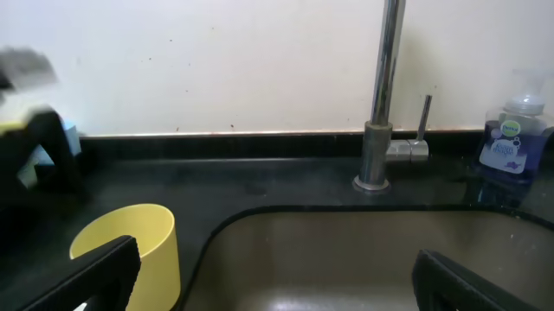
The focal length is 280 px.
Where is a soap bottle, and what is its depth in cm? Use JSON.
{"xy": [518, 125], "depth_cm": 39.1}
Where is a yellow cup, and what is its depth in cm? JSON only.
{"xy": [143, 221], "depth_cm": 26.1}
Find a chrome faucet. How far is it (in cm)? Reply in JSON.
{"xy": [382, 150], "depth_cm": 37.8}
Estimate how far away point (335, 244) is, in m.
0.394
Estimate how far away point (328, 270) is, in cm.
41.3
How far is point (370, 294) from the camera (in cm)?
41.7
